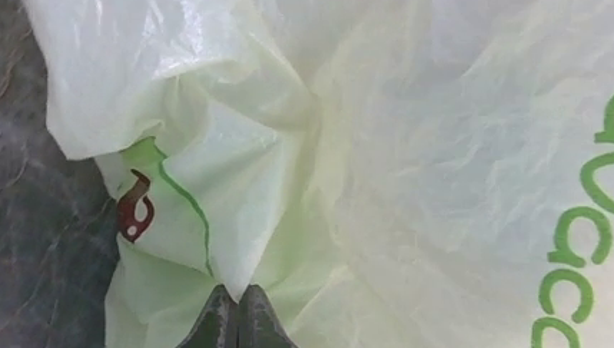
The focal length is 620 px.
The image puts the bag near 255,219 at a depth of 15.0 cm.
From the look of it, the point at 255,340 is 10.2 cm from the camera.
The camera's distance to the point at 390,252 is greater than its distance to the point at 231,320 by 3.4 cm.
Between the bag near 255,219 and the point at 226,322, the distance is 4.1 cm.
